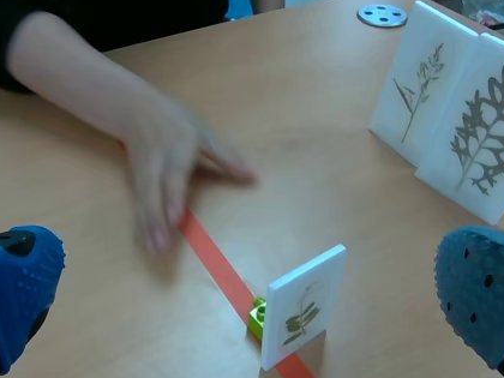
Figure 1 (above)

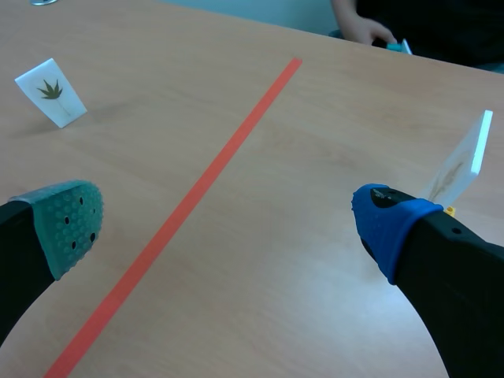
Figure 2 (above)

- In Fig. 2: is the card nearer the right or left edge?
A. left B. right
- A
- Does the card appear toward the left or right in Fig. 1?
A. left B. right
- B
